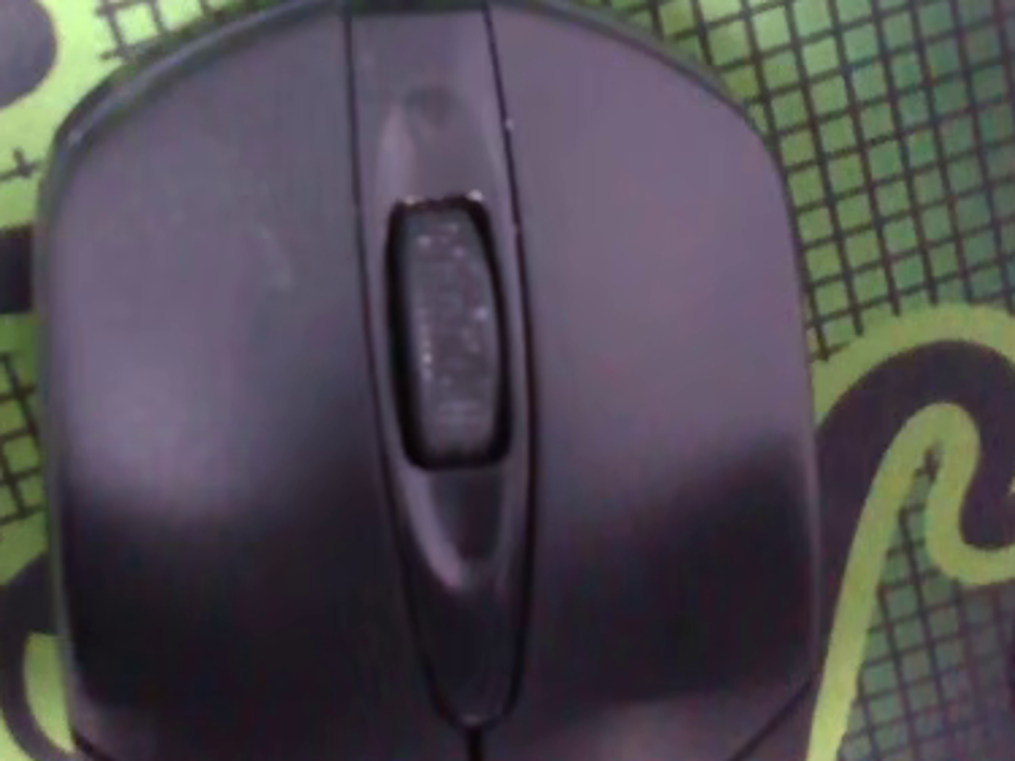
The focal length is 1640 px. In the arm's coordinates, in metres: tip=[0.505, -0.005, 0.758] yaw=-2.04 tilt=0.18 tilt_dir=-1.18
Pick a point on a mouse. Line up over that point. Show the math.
Mouse: at (431, 486)
Where the gripper would land: (325, 604)
Offset right in the image ≈ 0.008 m
Offset up in the image ≈ 0.011 m
Image right, in the arm's axes = (cos(yaw), sin(yaw)) = (cos(-2.04), sin(-2.04)) = (-0.452, -0.892)
Image up, in the arm's axes = (-sin(yaw), cos(yaw)) = (0.892, -0.452)
Move = offset right * image right + offset up * image up = 0.008 * (-0.452, -0.892) + 0.011 * (0.892, -0.452) = (0.006, -0.012) m
Goal = tip + move = (0.505, -0.005) + (0.006, -0.012) = (0.511, -0.017) m
Distance to move = sqrt(0.006^2 + (-0.012)^2) = 0.013 m
Already lined up (within 0.02 m)? 0.013 < 0.02, so yes
